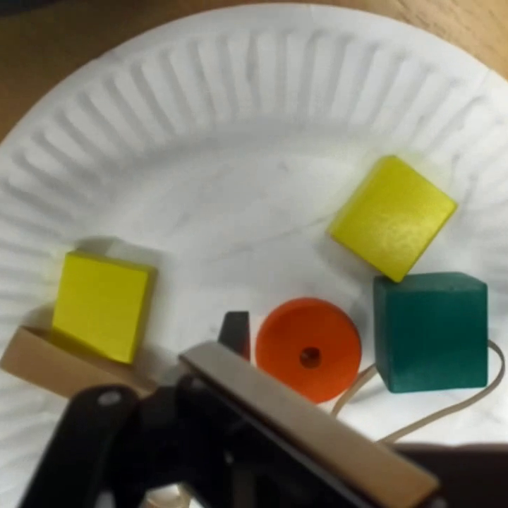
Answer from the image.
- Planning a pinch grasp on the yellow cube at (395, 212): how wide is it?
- approximately 0.028 m
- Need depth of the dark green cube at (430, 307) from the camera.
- approximately 0.160 m
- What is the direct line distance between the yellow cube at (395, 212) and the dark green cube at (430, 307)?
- approximately 0.031 m
